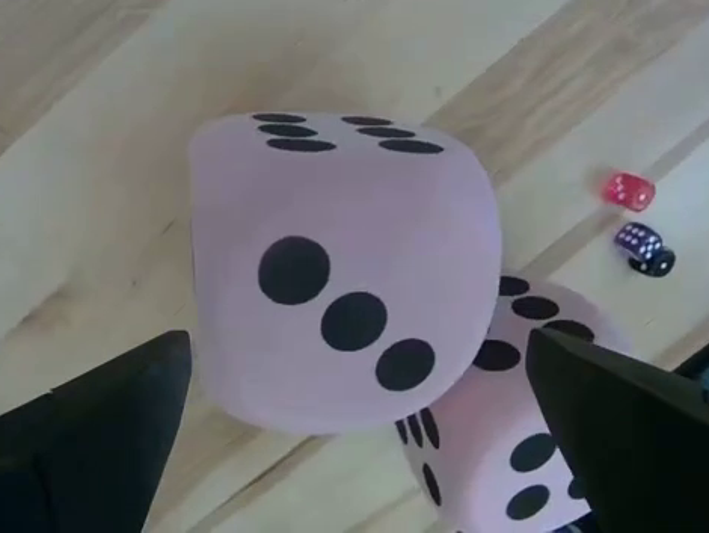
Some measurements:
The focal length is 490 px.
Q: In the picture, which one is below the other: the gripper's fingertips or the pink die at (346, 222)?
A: the gripper's fingertips
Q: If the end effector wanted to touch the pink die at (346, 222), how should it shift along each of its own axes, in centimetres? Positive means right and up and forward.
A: (-0.5, +2.7, +1.0)
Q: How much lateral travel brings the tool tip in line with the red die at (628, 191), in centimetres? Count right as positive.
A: +12.7
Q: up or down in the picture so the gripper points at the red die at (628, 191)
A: up
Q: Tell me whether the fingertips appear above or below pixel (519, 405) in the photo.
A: above
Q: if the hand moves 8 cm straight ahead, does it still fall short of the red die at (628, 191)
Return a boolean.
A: true
